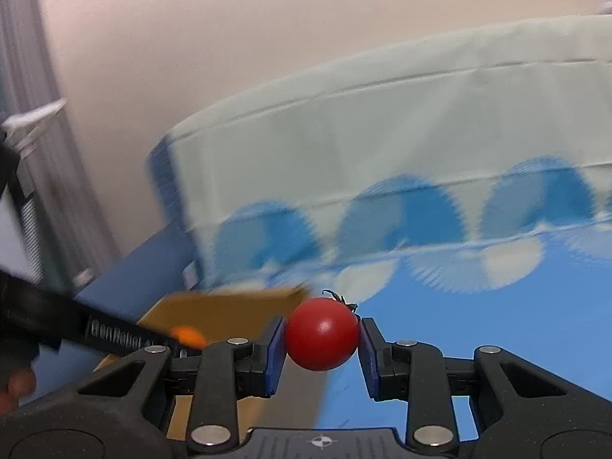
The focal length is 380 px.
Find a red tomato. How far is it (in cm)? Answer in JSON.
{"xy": [323, 334], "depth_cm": 13.2}
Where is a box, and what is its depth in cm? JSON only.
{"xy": [226, 308], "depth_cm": 59.0}
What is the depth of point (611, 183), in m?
0.615
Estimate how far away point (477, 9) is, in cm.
69.4
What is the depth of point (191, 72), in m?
0.913
